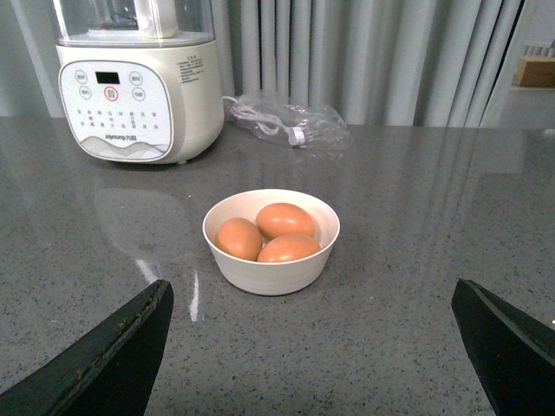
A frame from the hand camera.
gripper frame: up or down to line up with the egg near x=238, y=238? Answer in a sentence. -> In the gripper frame, the vertical direction toward the egg near x=238, y=238 is down.
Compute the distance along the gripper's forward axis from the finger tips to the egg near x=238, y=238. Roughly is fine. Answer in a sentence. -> Along the gripper's pointing direction, the egg near x=238, y=238 lies ahead of the fingertips by 16 cm.
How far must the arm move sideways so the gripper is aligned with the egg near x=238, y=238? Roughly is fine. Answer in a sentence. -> Laterally, the egg near x=238, y=238 lies away from the gripper tips by 4 cm left.
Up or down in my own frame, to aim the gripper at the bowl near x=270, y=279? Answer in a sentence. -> In the gripper frame, the vertical direction toward the bowl near x=270, y=279 is down.
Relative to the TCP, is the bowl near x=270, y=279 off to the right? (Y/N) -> N
